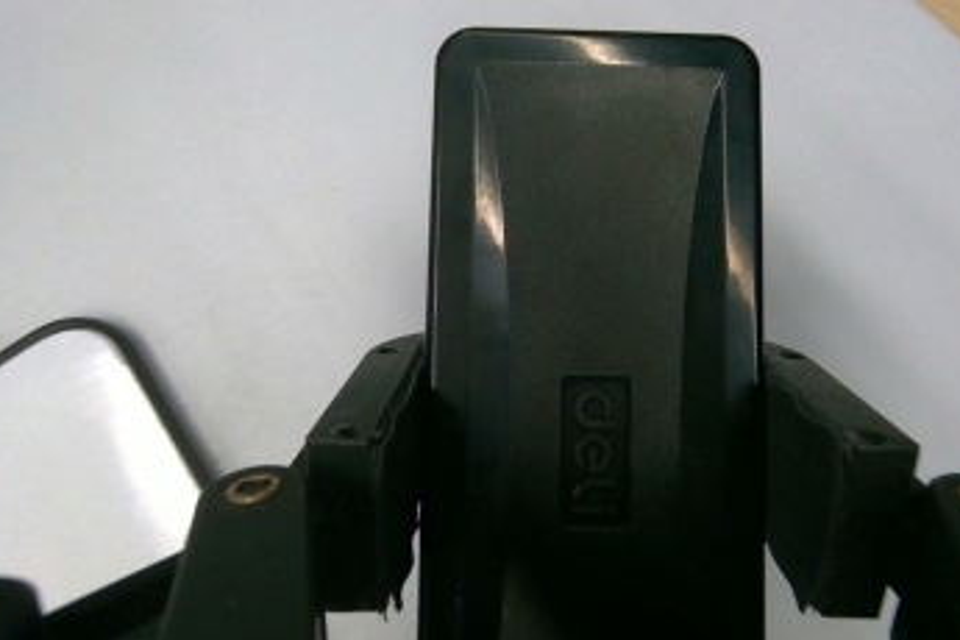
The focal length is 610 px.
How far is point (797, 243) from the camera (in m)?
0.168
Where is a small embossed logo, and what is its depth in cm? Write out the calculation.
Pixel: (596, 396)
Opposite edges: (594, 379), (594, 524)
Size in pixels = 524 - 379 = 145 px
Physical size: about 1.7 cm
Distance = focal length * physical size / size in pixels = 610 * 1.7 / 145 = 7.2 cm
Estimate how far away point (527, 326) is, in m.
0.077
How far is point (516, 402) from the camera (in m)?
0.075
